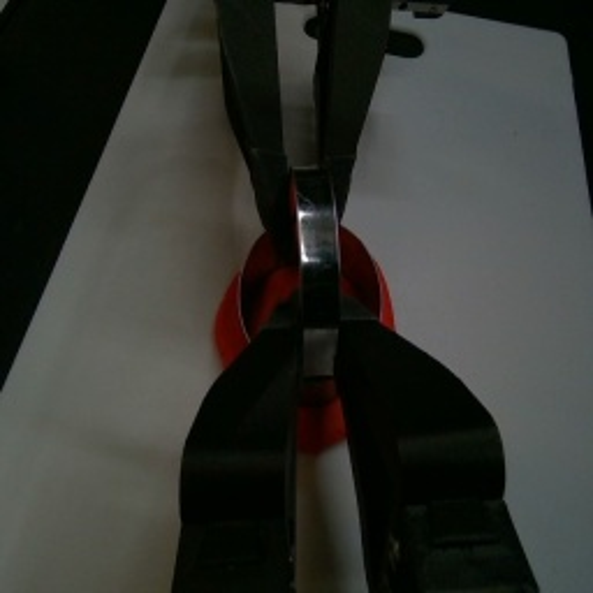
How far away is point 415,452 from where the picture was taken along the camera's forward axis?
7.1 cm

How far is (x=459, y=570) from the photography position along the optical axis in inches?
2.48

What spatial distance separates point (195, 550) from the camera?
0.220 feet

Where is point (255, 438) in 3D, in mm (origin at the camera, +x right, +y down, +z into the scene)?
(-8, 22, 75)

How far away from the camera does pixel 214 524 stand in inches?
2.76

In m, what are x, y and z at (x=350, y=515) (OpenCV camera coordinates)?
(0.025, 0.072, 0.159)

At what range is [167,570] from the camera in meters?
0.15

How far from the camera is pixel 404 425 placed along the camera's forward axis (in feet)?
0.25

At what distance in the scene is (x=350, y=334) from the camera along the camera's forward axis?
11.0 cm

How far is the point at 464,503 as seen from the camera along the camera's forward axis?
71 millimetres

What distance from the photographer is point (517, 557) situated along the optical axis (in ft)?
0.21

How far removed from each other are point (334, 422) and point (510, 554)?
0.306ft

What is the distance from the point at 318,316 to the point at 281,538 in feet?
0.18

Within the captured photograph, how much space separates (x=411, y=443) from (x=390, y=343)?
35 mm

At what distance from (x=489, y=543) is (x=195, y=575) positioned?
53mm

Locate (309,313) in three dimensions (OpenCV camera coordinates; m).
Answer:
(0.005, 0.004, 0.114)

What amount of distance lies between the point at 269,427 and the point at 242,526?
1.6 centimetres
